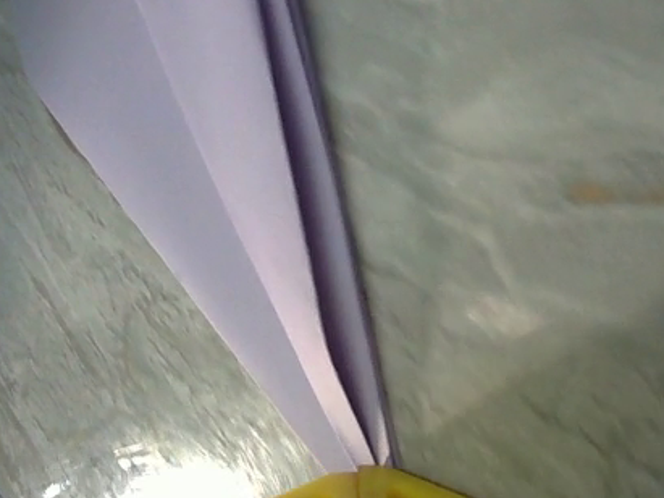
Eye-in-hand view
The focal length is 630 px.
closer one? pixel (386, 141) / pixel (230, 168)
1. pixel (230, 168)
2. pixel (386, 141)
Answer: 2
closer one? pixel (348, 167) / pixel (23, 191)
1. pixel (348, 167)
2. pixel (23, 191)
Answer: 1
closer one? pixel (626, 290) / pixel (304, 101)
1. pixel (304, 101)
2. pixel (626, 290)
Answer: 2
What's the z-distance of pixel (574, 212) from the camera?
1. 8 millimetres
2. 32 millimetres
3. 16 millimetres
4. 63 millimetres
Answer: 4
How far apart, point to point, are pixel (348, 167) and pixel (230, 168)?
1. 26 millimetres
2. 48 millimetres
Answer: 1
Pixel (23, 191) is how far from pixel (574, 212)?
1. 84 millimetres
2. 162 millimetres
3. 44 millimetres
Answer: 2
